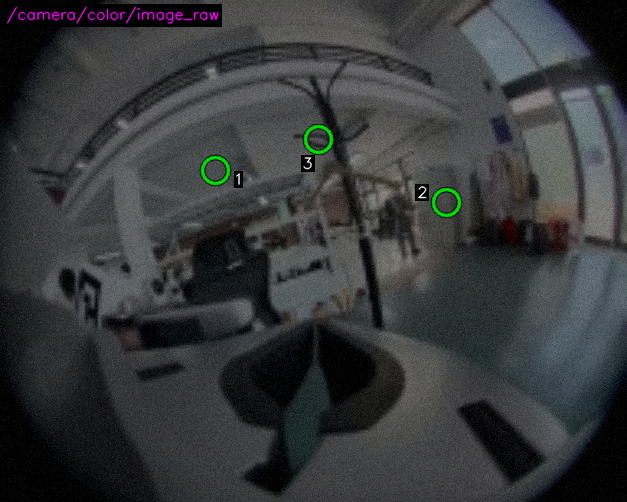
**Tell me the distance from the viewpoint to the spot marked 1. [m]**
2.48 m

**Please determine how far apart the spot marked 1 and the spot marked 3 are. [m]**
2.18 m

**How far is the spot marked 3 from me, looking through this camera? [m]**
2.58 m

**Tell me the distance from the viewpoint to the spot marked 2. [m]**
2.36 m

